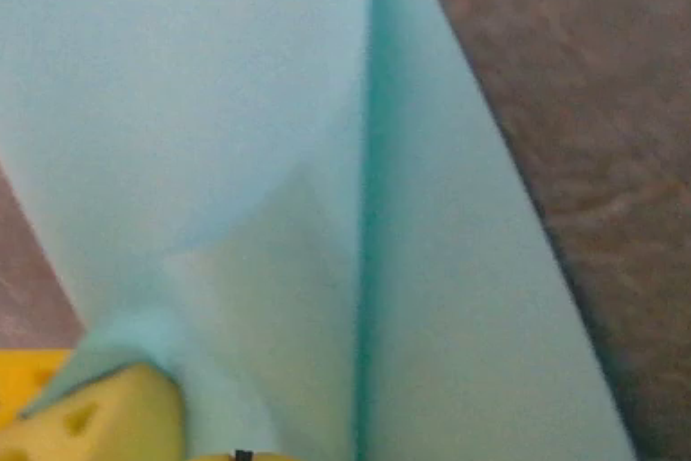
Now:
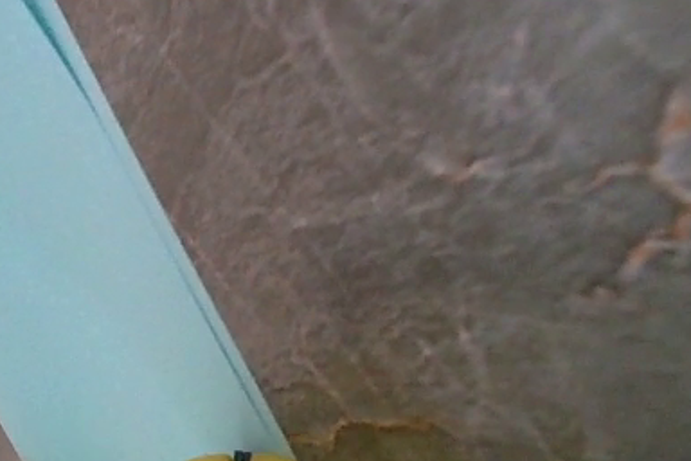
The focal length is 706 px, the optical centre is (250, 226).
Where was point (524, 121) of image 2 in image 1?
out of view
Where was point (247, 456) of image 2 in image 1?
on the gripper
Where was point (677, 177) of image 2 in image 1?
out of view
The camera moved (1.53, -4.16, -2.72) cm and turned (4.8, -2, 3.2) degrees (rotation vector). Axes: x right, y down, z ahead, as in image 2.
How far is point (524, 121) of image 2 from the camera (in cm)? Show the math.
Match in image 1: out of view, so can't triangulate
Estimated depth: about 5.2 cm
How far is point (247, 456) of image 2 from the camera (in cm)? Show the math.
Match in image 1: it moves with the camera, so can't triangulate
Estimated depth: about 8.8 cm
